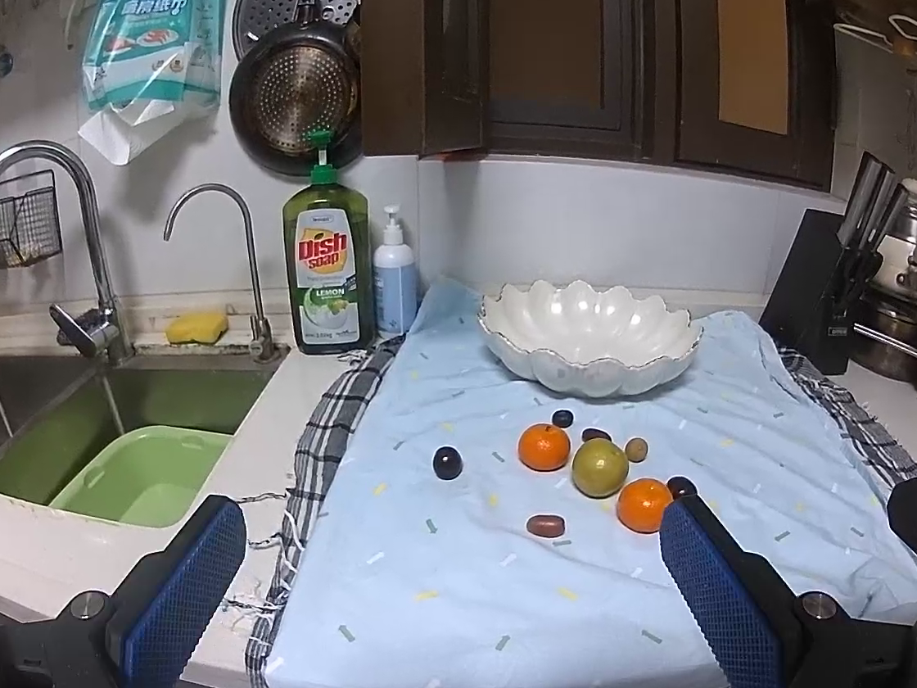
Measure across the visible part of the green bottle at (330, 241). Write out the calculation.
True size ≈ 10.9 cm
Edge pixels: (285, 244), (369, 240)
Apparent size = √((369 − 285)² + (244 − 240)²) = 84 px
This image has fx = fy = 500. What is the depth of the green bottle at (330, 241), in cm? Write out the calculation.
Distance = focal length × true size ÷ apparent size = 500 × 10.9 ÷ 84 = 64.9 cm
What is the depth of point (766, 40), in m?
0.629
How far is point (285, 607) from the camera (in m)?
0.293
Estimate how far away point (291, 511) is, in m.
0.382
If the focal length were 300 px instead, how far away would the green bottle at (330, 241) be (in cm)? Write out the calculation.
Distance = focal length × true size ÷ apparent size = 300 × 10.9 ÷ 84 = 38.9 cm
